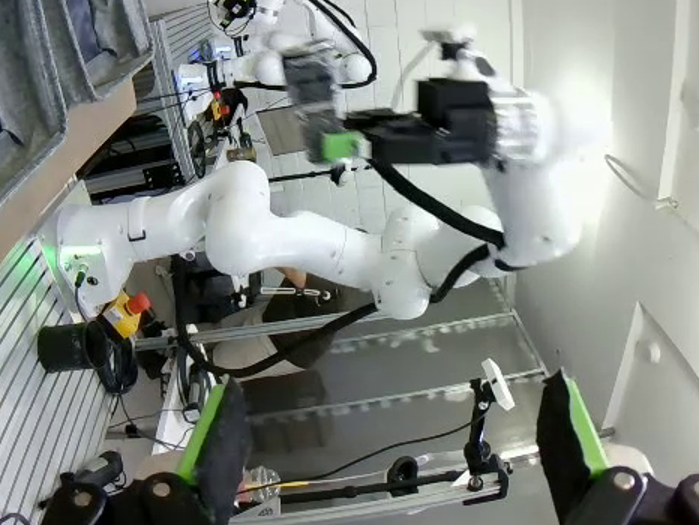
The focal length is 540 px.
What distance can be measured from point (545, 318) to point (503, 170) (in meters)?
3.38

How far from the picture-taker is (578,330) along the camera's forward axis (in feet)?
10.70

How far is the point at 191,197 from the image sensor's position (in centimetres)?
93.5

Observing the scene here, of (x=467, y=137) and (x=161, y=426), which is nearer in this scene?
(x=467, y=137)

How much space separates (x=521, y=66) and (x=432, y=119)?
12.287 ft

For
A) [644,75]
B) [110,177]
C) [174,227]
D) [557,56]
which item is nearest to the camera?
[174,227]

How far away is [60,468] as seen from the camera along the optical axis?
0.79 meters

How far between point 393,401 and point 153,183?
7.108 feet

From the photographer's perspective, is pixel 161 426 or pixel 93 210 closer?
pixel 93 210

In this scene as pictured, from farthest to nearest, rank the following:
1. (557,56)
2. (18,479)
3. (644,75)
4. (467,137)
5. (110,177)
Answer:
(557,56) → (644,75) → (110,177) → (18,479) → (467,137)

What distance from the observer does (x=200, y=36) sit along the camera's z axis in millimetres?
2355

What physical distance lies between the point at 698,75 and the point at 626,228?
0.97m

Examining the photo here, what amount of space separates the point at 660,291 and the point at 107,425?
2416 mm

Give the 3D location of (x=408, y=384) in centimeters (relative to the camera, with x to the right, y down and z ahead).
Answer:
(39.9, 82.9, 361.0)

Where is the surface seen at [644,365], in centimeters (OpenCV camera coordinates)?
(157.7, 56.0, 259.3)

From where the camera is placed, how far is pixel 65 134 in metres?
0.57

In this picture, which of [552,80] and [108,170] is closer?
[108,170]

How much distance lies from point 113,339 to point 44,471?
36.4cm

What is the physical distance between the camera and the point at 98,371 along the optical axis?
101.9 cm

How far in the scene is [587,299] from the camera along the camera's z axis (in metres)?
3.12

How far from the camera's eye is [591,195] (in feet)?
9.66

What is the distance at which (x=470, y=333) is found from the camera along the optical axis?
396.6 centimetres

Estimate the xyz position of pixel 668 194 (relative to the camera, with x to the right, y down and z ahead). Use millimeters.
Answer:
(1476, -310, 2211)
